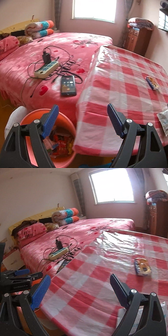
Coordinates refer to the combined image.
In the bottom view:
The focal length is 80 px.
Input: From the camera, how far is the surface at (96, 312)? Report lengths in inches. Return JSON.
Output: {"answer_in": 5.7}
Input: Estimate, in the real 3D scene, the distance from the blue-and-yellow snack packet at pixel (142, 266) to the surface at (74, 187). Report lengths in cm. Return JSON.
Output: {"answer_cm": 356.2}
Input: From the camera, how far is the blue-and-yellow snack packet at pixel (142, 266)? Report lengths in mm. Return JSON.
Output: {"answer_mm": 203}
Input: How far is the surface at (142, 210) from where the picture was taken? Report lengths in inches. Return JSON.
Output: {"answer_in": 66.8}
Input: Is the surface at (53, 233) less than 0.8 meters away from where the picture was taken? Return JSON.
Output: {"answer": false}
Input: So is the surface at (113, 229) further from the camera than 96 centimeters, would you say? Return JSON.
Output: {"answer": false}
